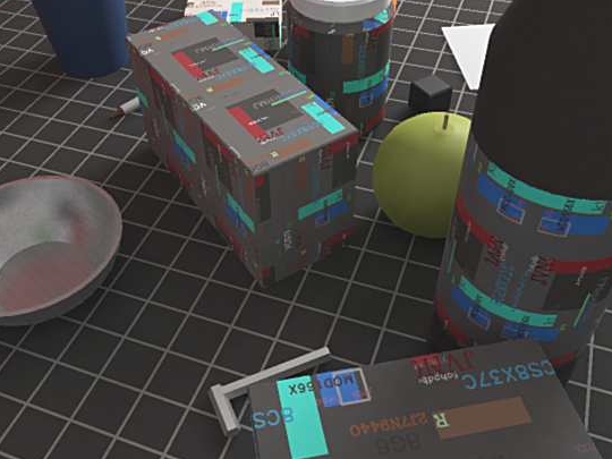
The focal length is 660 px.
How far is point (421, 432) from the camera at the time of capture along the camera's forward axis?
0.842 ft

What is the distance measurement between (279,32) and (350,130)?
0.253m

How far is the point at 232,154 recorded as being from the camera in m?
0.346

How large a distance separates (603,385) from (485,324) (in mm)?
101

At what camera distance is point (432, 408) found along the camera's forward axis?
264mm

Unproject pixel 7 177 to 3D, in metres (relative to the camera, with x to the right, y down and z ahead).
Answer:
(-0.218, -0.038, 0.472)

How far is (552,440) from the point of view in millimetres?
255

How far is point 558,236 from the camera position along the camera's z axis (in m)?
0.247

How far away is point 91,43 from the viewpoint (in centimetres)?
53.5

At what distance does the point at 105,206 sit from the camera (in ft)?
1.327

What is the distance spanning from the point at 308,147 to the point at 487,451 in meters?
0.172

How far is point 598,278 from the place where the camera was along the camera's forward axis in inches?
10.45

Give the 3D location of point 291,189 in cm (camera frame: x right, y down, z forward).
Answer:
(-0.8, -2.1, 35.6)
